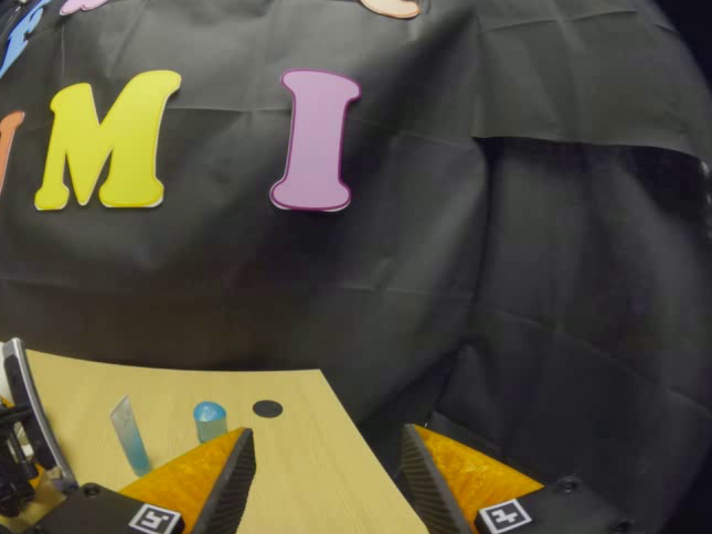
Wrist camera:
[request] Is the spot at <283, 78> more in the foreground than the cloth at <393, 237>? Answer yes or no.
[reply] yes
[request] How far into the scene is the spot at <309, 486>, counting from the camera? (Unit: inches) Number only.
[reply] 17.1
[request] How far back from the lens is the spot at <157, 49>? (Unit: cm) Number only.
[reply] 57.7
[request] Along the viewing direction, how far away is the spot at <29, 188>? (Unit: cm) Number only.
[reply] 55.6
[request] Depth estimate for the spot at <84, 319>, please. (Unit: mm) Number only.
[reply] 653
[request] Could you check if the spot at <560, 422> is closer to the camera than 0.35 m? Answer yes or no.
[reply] no
